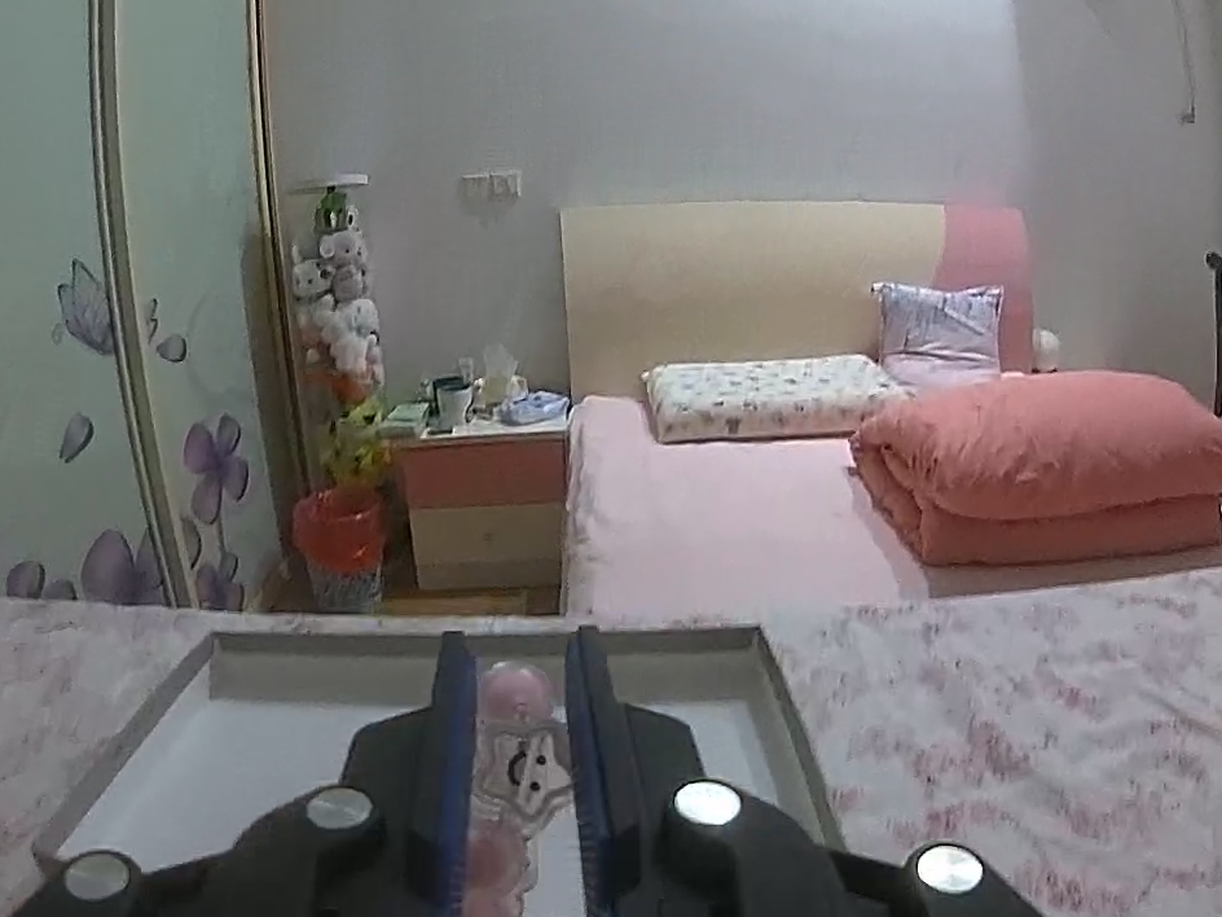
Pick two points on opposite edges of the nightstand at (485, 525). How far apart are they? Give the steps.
Actual size ≈ 46.3 cm
Opposite edges: (479, 421), (489, 587)
Apparent size = sqrt((489 - 479)^2 + (587 - 421)^2) = 166 px
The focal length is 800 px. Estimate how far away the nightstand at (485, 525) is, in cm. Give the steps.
Distance from the camera = focal length * actual size / apparent size = 800 * 46.3 / 166 = 223.1 cm
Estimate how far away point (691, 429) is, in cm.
187.1
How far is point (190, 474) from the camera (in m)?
1.79
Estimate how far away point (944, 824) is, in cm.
28.6
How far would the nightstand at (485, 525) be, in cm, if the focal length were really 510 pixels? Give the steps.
Distance from the camera = focal length * actual size / apparent size = 510 * 46.3 / 166 = 142.2 cm
